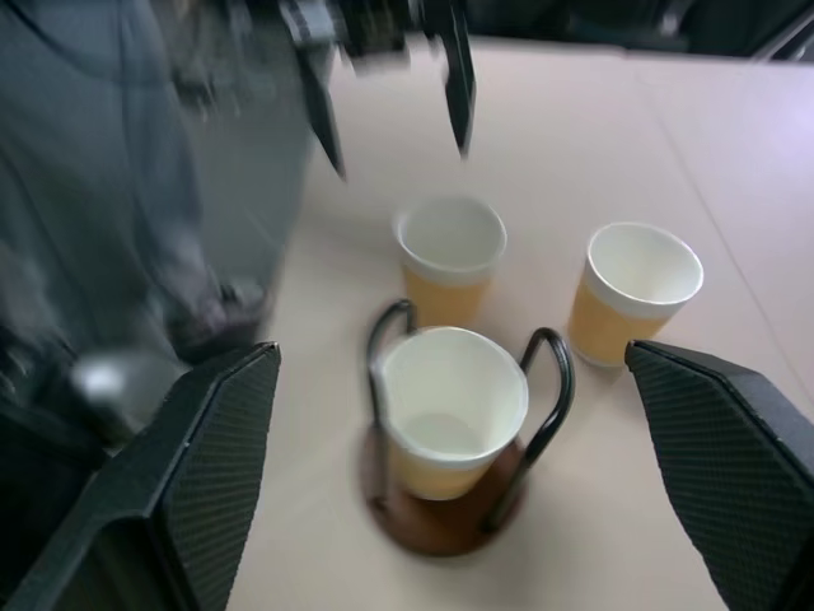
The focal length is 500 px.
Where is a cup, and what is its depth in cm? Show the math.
Location: (642, 273)
Endpoints: (587, 253), (659, 327)
Apparent span = sqrt((659 - 587)**2 + (327 - 253)**2) = 103 px
Physical span ~ 6.6 cm
Depth = focal length * physical span / apparent span = 500 * 6.6 / 103 = 32.0 cm
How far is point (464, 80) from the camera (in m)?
0.288
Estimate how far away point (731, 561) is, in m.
0.072
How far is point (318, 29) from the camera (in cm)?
27.8
